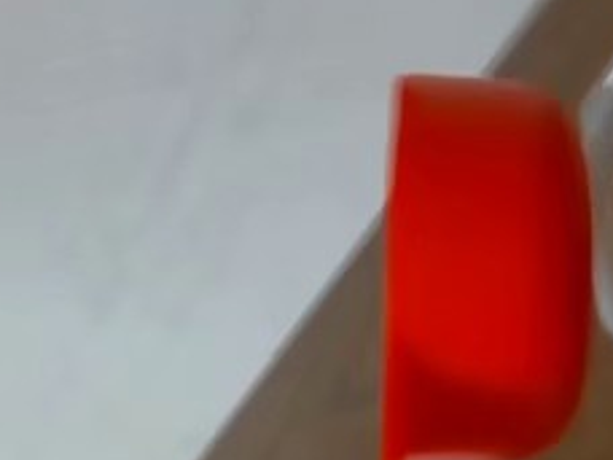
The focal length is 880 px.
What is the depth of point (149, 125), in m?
0.540
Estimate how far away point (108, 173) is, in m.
0.564
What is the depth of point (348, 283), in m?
0.618
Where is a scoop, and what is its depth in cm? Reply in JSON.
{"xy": [485, 302], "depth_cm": 10.1}
